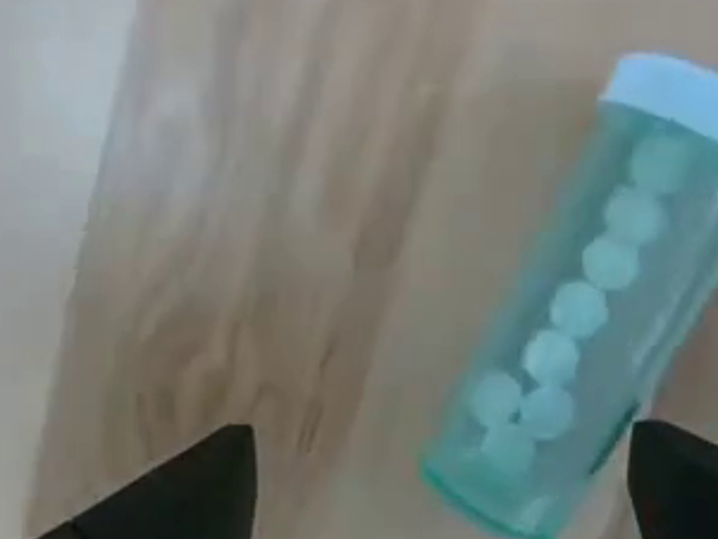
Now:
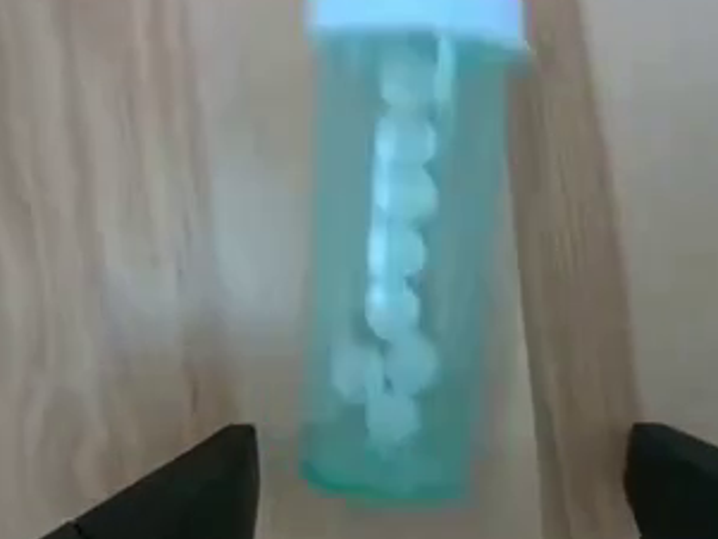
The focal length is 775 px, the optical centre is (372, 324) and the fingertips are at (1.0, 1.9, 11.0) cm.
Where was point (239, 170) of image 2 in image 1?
[462, 163]
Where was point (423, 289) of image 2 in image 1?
[586, 351]
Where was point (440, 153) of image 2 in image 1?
[659, 239]
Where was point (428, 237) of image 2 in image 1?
[611, 306]
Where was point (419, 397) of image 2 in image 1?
[539, 443]
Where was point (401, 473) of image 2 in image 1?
[502, 501]
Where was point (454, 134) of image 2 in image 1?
[687, 226]
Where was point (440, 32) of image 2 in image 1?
out of view
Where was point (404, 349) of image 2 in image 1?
[545, 395]
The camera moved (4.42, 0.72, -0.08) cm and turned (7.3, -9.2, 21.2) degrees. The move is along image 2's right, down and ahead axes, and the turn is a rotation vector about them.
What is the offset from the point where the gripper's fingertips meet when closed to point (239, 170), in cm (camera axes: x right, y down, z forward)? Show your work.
In image 1: (462, 163)
Lens distortion: small
Without the rotation = (462, 163) rotated by (-7.3, 9.2, -21.2) degrees = (538, 215)
Disparity in x = 538 - 239 = 299 px
Pixels from centre = 538 - 372 = 166 px
Depth = (focal length × move right - pixels from centre × move ahead) / disparity = (775 × 4.42 - 166 × (-0.08)) / 299 = (3425.5 - (-13.28)) / 299 = 3438.78 / 299 = 11.5 cm
Right of the camera = (x - centre x) × depth / focal length = (239 - 372) × 11.5 / 775 = -2.0 cm
Down from the camera = (y - centre y) × depth / focal length = (170 - 324) × 11.5 / 775 = -2.3 cm
Offset = (right, down, depth) - fingertips = (-2.0, -2.3, 11.5) - (1.0, 1.9, 11.0) = (-3.0, -4.2, 0.5) cm
Between the fingers? no
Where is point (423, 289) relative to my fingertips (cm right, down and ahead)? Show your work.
In image 1: (586, 351)
Lens distortion: small
Without the rotation = (586, 351) rotated by (-7.3, 9.2, -21.2) degrees = (740, 344)
Disparity in x = 740 - 423 = 317 px
Pixels from centre = 740 - 372 = 368 px
Depth = (focal length × move right - pixels from centre × move ahead) / disparity = (775 × 4.42 - 368 × (-0.08)) / 317 = (3425.5 - (-29.44)) / 317 = 3454.94 / 317 = 10.9 cm
Right of the camera = (x - centre x) × depth / focal length = (423 - 372) × 10.9 / 775 = 0.7 cm
Down from the camera = (y - centre y) × depth / focal length = (289 - 324) × 10.9 / 775 = -0.5 cm
Offset = (right, down, depth) - fingertips = (0.7, -0.5, 10.9) - (1.0, 1.9, 11.0) = (-0.3, -2.4, -0.1) cm
Between the fingers? no
